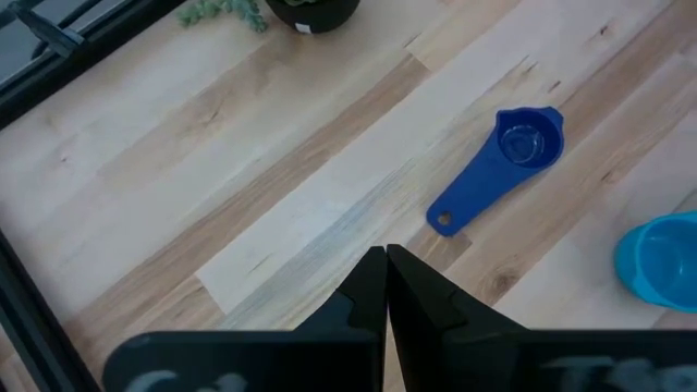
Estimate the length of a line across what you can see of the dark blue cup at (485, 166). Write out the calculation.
Actual span ≈ 13.0 cm
Edge pixels: (429, 207), (559, 113)
Span in pixels = √((559 - 429)² + (207 - 113)²) = 160 px
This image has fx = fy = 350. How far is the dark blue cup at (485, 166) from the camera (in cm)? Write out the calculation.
Depth = focal length × actual span / span in pixels = 350 × 13.0 / 160 = 28.4 cm
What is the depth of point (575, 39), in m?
0.328
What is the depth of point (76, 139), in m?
0.319
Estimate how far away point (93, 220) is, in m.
0.300
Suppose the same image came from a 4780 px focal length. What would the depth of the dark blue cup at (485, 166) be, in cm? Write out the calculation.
Depth = focal length × actual span / span in pixels = 4780 × 13.0 / 160 = 388.4 cm
